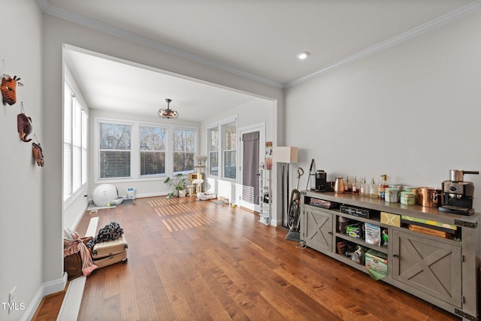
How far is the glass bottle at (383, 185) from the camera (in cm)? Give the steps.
Endpoints: (384, 174), (382, 198)
Actual size: about 31.6 cm
Size in pixels = sqrt((384 - 382)^2 + (198 - 174)^2) = 24 px
Focal length: about 190 px
Distance from the camera = focal length * actual size / size in pixels = 190 * 31.6 / 24 = 250.2 cm
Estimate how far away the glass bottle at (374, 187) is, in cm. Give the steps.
Endpoints: (373, 177), (374, 197)
Actual size: about 26.1 cm
Size in pixels = sqrt((374 - 373)^2 + (197 - 177)^2) = 20 px
Distance from the camera = focal length * actual size / size in pixels = 190 * 26.1 / 20 = 247.9 cm
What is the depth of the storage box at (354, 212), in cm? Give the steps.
Endpoints: (339, 208), (369, 214)
Actual size: about 37.2 cm
Size in pixels = sqrt((369 - 339)^2 + (214 - 208)^2) = 31 px
Distance from the camera = focal length * actual size / size in pixels = 190 * 37.2 / 31 = 228.0 cm
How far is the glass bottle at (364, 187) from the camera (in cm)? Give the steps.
Endpoints: (364, 177), (364, 195)
Actual size: about 25.7 cm
Size in pixels = 195 - 177 = 18 px
Distance from the camera = focal length * actual size / size in pixels = 190 * 25.7 / 18 = 271.3 cm
